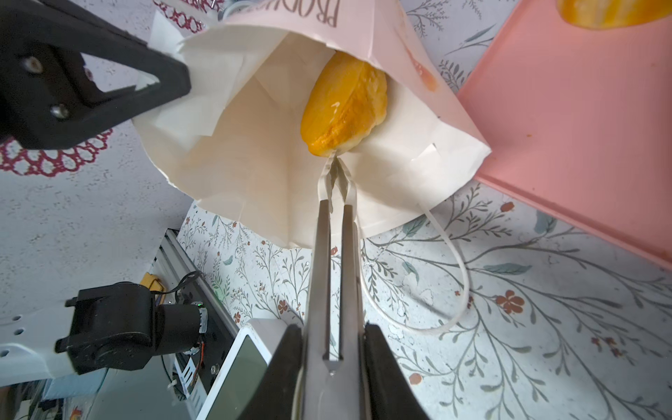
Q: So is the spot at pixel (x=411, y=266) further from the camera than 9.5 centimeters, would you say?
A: Yes.
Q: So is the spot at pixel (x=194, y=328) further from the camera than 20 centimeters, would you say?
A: Yes.
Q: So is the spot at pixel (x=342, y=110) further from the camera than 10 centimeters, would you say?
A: Yes.
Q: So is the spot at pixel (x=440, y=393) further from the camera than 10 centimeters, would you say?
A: Yes.
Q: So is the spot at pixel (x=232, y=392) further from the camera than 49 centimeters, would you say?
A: No.
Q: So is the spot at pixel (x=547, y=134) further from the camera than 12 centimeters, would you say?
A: Yes.
